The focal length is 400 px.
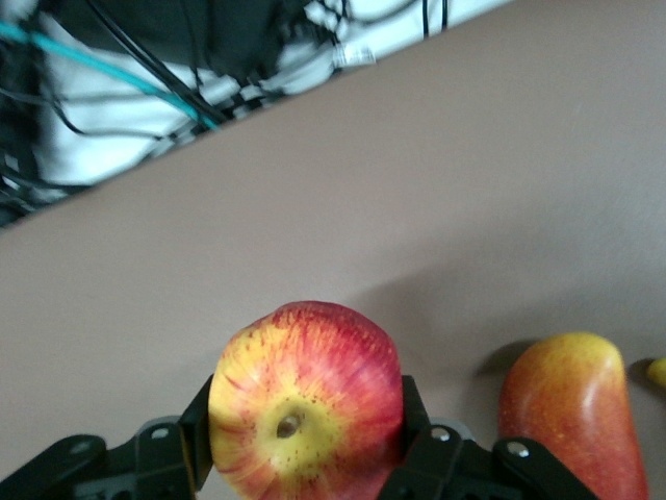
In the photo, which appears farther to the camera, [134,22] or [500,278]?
[134,22]

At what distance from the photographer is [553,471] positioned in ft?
0.32

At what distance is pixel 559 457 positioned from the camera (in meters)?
0.19

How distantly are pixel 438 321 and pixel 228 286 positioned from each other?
0.485 feet

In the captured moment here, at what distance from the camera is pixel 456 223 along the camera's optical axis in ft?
0.87

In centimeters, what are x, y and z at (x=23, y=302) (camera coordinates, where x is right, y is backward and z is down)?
(-25.2, -32.2, 3.9)

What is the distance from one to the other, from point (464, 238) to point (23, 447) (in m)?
0.36

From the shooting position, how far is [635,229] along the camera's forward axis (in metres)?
0.24

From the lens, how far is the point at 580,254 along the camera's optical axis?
0.810 feet

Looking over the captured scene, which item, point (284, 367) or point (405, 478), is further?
point (284, 367)

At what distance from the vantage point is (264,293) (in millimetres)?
284

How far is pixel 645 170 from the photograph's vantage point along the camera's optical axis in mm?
245

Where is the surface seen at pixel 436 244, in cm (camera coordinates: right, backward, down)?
(6.6, -26.5, -0.7)

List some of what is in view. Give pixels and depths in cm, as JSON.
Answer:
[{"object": "apple", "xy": [304, 400], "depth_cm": 12.0}]

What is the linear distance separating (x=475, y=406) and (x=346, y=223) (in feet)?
0.47

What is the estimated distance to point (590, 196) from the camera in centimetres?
25.0

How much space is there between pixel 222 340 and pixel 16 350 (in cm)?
17.7

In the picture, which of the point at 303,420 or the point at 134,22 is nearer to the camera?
the point at 303,420
